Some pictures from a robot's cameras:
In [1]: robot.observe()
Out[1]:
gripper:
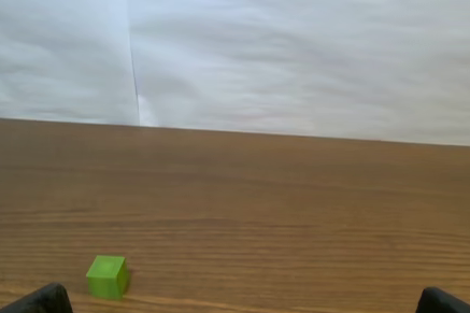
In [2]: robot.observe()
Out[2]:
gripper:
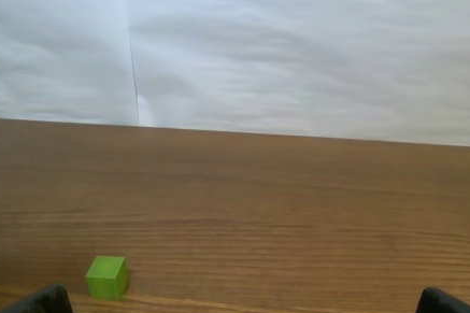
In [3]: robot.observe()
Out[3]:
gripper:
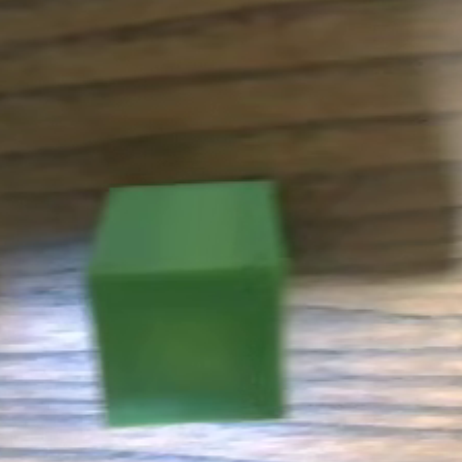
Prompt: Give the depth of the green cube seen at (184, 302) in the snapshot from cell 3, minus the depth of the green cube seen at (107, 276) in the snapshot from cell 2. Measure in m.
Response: -0.211 m

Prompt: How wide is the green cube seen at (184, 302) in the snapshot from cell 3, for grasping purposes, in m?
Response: 0.026 m

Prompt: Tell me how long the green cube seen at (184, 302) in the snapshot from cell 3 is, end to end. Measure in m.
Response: 0.036 m

